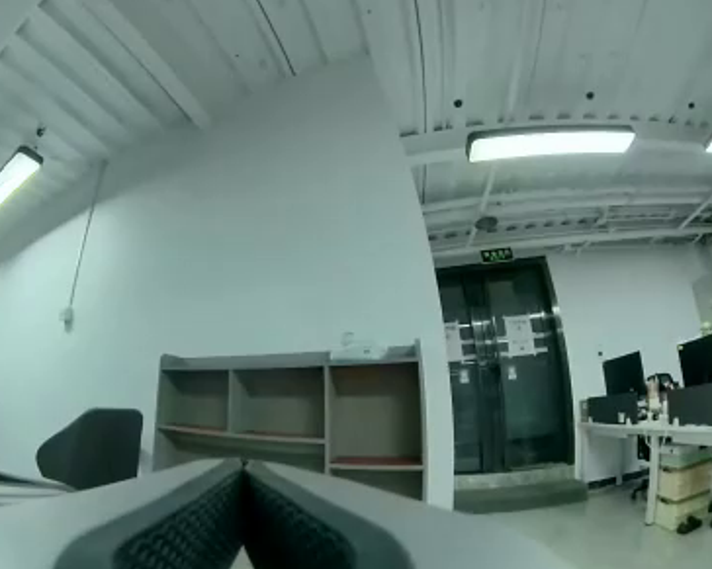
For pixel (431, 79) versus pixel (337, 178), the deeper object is pixel (431, 79).
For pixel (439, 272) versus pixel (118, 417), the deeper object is pixel (439, 272).
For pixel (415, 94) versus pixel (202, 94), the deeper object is pixel (415, 94).
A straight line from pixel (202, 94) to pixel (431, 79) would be 1.4 m long.
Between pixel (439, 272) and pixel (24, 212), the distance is 4.8 m.
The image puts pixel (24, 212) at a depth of 1.7 m.
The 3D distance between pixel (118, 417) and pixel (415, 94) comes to 2.3 m.
